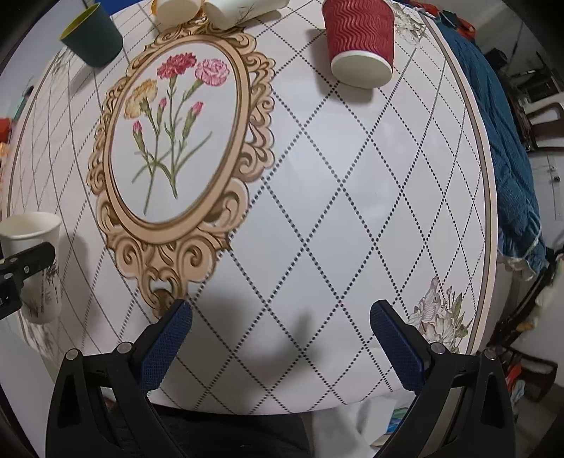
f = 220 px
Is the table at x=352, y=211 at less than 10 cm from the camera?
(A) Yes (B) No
B
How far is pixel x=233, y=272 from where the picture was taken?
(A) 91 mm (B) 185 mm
B
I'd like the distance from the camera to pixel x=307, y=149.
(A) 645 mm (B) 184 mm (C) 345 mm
B
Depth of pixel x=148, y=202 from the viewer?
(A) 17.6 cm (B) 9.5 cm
A
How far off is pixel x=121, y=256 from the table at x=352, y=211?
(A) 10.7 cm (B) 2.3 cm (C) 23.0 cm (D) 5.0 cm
C
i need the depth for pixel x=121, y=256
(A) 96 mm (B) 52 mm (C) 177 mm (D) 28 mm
C
